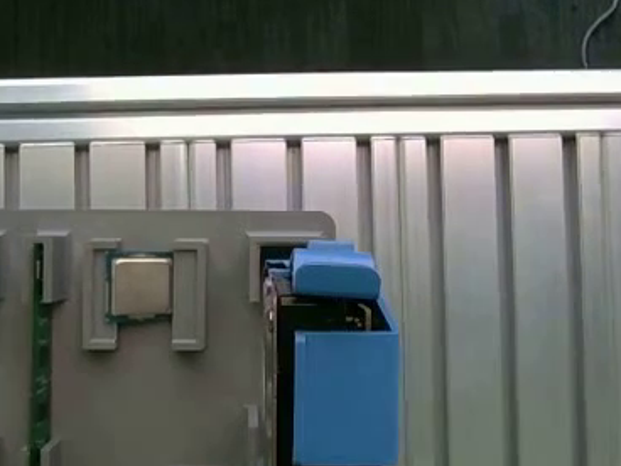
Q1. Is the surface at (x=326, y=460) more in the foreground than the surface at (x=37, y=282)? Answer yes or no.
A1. Yes

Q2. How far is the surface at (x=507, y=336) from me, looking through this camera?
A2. 384 mm

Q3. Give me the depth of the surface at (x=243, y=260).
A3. 363 mm

